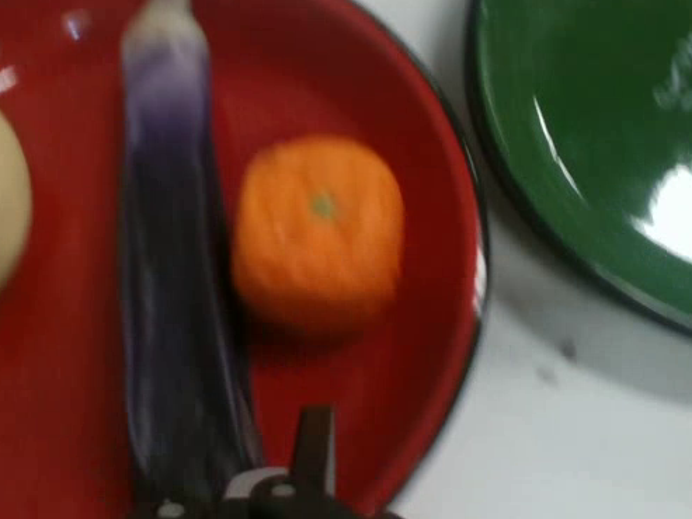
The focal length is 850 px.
nearest pick (the surface at (294, 34), the orange at (320, 229)): The orange at (320, 229)
the purple eggplant at (171, 293) z distance from camera: 26cm
range the purple eggplant at (171, 293) to the surface at (294, 34): 11cm
